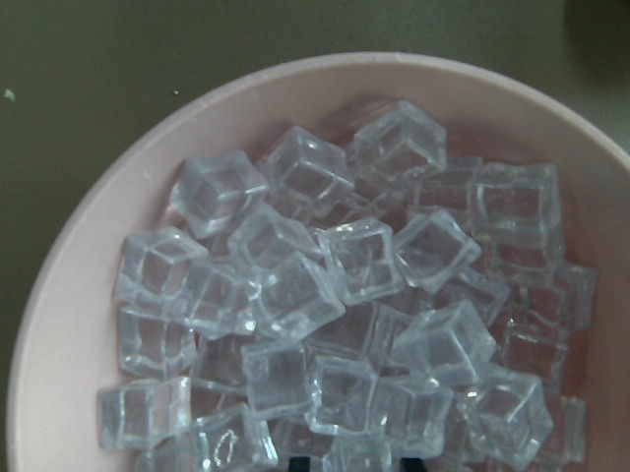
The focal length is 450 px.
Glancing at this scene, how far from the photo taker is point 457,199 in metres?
0.156

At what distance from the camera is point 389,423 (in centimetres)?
16.0

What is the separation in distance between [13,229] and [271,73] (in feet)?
0.566

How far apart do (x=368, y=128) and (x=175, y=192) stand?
0.222 ft

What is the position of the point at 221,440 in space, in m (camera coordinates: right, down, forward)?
(-0.032, 0.070, 0.156)

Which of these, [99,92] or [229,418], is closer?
[229,418]

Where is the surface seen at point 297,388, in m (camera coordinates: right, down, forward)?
(-0.006, 0.054, 0.159)

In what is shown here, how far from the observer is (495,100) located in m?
0.136

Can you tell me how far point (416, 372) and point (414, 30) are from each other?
0.168 meters

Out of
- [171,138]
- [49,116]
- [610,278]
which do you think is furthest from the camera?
[49,116]

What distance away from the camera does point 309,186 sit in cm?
15.6

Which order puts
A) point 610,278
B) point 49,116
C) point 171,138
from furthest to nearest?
point 49,116, point 610,278, point 171,138

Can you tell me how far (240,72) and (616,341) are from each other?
0.653 ft

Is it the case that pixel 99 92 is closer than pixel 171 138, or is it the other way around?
pixel 171 138

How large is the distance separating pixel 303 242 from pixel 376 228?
0.085 ft

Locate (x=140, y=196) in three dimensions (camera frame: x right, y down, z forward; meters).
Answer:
(-0.053, -0.012, 0.138)

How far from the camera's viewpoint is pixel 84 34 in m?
0.231

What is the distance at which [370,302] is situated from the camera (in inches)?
6.50

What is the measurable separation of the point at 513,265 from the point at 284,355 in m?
0.085

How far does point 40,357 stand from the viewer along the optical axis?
0.126 m

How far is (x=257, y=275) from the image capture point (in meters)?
0.153

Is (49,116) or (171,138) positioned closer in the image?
(171,138)

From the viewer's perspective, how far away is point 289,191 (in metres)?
0.157
